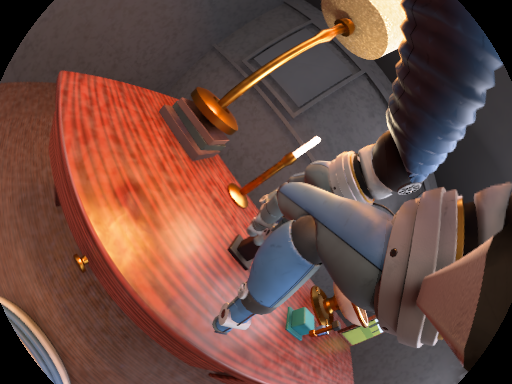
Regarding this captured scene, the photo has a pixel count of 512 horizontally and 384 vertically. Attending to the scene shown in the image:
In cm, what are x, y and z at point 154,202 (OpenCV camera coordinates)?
(-26.0, 2.7, 37.5)

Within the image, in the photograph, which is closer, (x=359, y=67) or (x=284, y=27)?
(x=359, y=67)

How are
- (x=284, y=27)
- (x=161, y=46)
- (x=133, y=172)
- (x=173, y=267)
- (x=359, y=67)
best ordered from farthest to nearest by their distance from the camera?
(x=284, y=27), (x=359, y=67), (x=161, y=46), (x=133, y=172), (x=173, y=267)

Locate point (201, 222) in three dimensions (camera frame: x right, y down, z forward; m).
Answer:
(-0.167, 0.094, 0.491)

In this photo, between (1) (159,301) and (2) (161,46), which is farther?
(2) (161,46)

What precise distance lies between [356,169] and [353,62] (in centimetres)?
230.9

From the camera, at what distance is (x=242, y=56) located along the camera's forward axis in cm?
176.4

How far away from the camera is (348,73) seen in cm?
148.1

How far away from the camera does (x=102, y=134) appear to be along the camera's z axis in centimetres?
30.1

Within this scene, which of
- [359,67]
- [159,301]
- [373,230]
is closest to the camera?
[373,230]

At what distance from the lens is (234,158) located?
2.14m

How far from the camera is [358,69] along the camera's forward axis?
58.44 inches

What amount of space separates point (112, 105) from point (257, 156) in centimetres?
178.3

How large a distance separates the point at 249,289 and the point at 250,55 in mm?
2388

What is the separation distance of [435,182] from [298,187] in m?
3.06

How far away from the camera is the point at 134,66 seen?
1.23m

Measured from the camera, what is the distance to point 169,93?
210.3 cm

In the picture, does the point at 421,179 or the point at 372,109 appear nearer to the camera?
the point at 421,179

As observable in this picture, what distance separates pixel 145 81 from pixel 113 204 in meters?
2.34

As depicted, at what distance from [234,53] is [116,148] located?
2313 millimetres

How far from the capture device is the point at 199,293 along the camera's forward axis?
0.33m

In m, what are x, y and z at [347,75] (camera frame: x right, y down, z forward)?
(1.119, -1.425, 1.492)

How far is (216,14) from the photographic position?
3.930 ft
